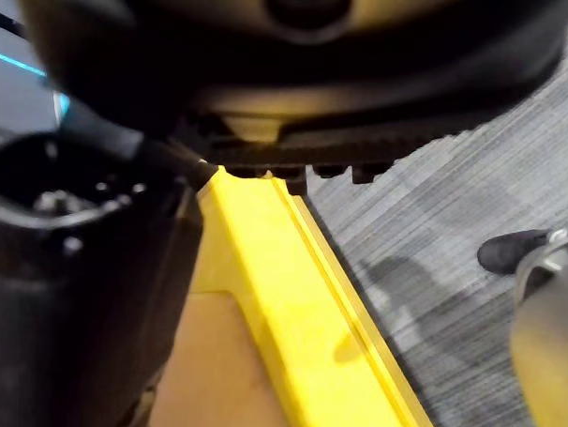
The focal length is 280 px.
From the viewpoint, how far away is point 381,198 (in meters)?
0.647

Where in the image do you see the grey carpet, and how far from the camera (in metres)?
[466, 198], 0.565 metres

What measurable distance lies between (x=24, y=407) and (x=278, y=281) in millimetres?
463

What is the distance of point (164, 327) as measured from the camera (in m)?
0.060

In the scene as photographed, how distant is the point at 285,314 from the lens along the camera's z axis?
47.1cm

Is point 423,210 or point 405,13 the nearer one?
point 405,13

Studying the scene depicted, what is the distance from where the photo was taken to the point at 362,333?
427 millimetres

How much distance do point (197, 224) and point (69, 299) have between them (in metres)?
0.027

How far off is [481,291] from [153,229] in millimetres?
625

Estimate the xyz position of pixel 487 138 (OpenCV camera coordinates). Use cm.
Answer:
(40.7, -14.9, 56.8)

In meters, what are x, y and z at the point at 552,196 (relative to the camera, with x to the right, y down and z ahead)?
(0.479, -0.030, 0.500)

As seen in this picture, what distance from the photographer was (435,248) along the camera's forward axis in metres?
0.572

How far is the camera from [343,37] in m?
0.043

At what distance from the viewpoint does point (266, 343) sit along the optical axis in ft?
1.500

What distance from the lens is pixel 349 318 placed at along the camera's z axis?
44.1cm

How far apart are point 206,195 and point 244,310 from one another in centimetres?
25.9

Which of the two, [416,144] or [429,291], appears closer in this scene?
[416,144]

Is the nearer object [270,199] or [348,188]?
[270,199]
